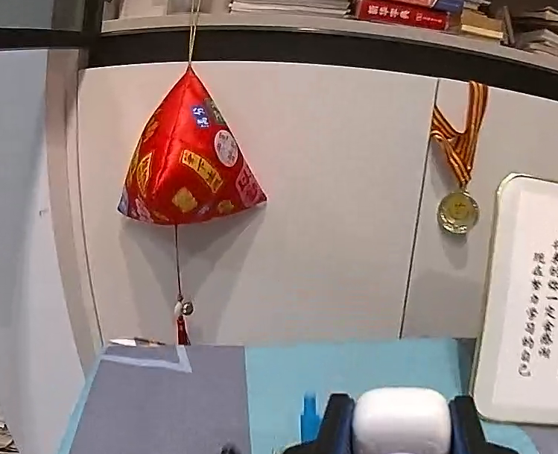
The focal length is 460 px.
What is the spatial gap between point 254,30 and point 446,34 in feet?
0.895

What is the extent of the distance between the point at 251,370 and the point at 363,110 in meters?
0.375

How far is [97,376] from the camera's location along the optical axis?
442 millimetres

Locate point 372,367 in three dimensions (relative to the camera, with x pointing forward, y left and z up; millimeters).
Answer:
(463, -97, -149)

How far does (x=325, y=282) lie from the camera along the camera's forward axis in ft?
2.301

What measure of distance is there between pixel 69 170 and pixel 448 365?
0.590m

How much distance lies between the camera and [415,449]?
9.6 cm

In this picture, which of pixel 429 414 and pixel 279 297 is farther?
pixel 279 297

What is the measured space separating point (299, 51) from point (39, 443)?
0.829 meters

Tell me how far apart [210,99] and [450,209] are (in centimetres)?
38.0

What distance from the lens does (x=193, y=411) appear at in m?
0.397

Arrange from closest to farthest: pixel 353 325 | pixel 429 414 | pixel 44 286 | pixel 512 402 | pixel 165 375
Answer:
pixel 429 414
pixel 512 402
pixel 165 375
pixel 44 286
pixel 353 325

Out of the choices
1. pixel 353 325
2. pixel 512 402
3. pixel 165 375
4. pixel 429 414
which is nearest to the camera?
pixel 429 414

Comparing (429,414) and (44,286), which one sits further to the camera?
(44,286)

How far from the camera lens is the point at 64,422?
0.723 m

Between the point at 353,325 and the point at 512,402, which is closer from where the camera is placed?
the point at 512,402

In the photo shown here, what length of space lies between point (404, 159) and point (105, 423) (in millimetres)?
512

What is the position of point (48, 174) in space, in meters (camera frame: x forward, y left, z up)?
(0.586, 0.330, 0.083)

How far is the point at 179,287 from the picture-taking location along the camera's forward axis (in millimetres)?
702

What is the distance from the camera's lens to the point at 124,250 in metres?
0.684

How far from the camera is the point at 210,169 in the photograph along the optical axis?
0.530 m

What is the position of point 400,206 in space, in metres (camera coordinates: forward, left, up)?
(0.661, -0.178, 0.032)

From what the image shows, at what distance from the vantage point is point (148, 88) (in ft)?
1.992
